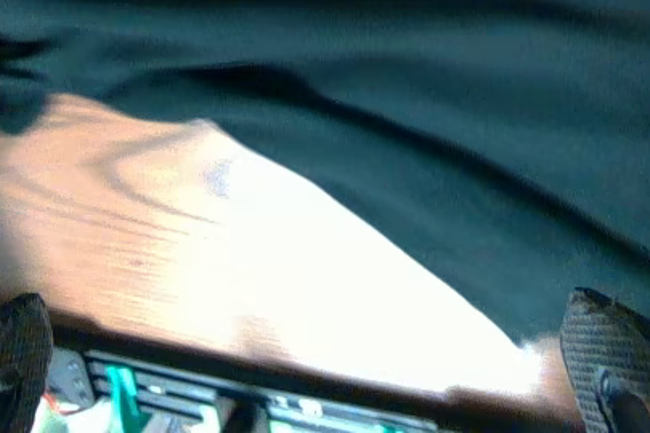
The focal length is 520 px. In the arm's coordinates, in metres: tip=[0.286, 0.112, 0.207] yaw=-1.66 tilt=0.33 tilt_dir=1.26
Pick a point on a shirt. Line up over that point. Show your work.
Shirt: at (403, 47)
Where the gripper would land: (429, 75)
Gap right in the image ≈ -0.015 m
Gap up in the image ≈ 0.015 m
Image right, in the arm's axes = (cos(yaw), sin(yaw)) = (cos(-1.66), sin(-1.66)) = (-0.089, -0.996)
Image up, in the arm's axes = (-sin(yaw), cos(yaw)) = (0.996, -0.089)
Move = gap right * image right + gap up * image up = -0.015 * (-0.089, -0.996) + 0.015 * (0.996, -0.089) = (0.016, 0.014) m
Target = tip + move = (0.286, 0.112) + (0.016, 0.014) = (0.302, 0.126) m
Length of the move = sqrt(0.016^2 + 0.014^2) = 0.021 m
Already lined up (within 0.02 m)? 0.021 >= 0.02, so no
